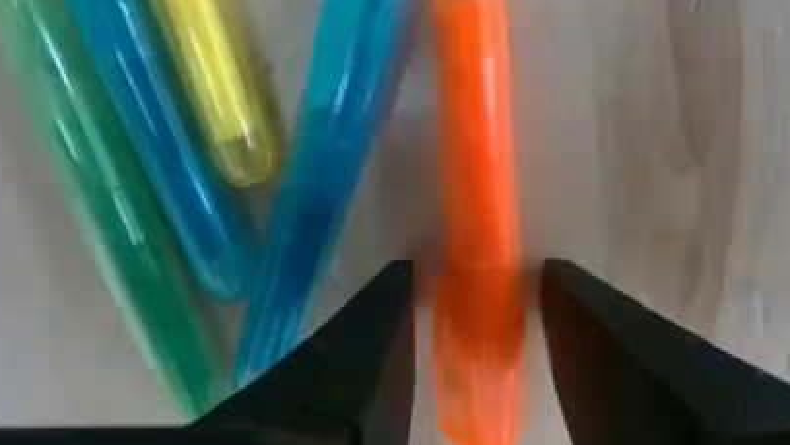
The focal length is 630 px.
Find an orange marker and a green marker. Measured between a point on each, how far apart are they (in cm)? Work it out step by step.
Orange marker: at (478, 306), depth ≈ 9.9 cm
Green marker: at (76, 123), depth ≈ 9.9 cm
Gap in the image plane ≈ 6.9 cm
Depth gap = 9.9 - 9.9 = 0.0 cm
Distance = √(gap in the image plane² + depth gap²) = √(6.9² + 0.0²) = 6.9 cm
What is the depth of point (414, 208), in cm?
10.0
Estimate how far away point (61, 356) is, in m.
0.111
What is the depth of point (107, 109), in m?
0.099
